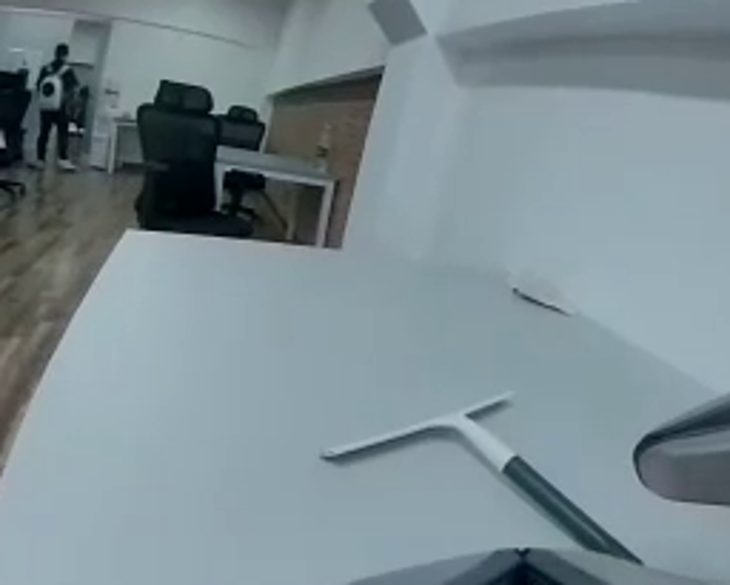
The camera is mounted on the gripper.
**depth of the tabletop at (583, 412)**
48.8 centimeters

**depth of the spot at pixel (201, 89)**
256.8 centimeters

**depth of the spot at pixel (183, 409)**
40.2 centimeters

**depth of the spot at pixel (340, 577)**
25.0 centimeters

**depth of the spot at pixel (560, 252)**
109.9 centimeters

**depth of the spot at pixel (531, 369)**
60.0 centimeters

